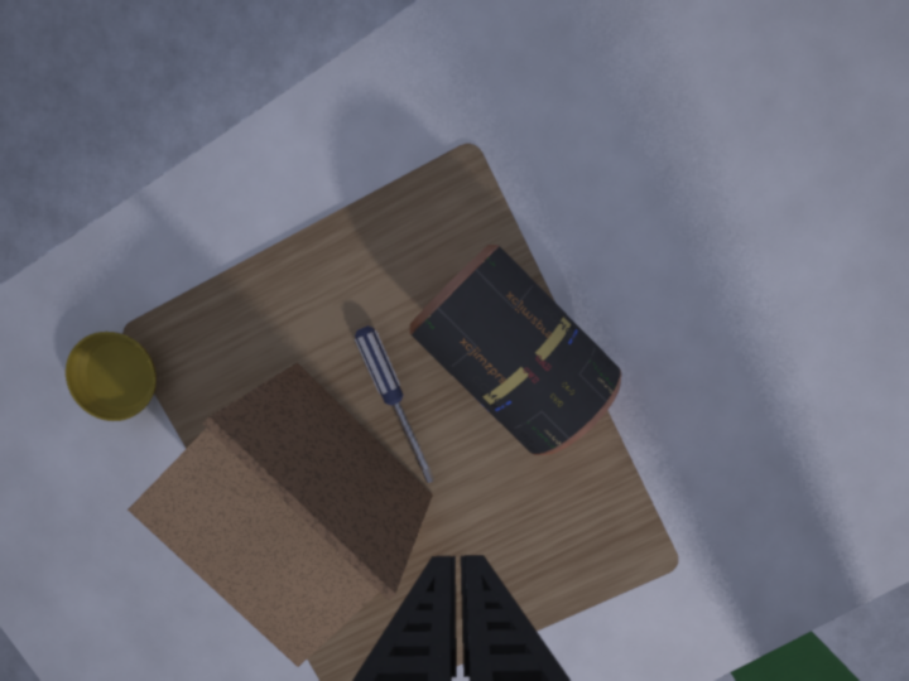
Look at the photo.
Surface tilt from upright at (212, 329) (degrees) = 90 degrees
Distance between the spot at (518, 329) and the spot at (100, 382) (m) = 0.29m
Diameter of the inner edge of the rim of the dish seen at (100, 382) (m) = 0.06m
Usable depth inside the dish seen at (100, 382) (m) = 0.01m
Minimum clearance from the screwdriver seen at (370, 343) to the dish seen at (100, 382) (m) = 0.14m
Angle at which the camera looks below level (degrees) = 83 degrees
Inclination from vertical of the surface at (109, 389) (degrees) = 90 degrees
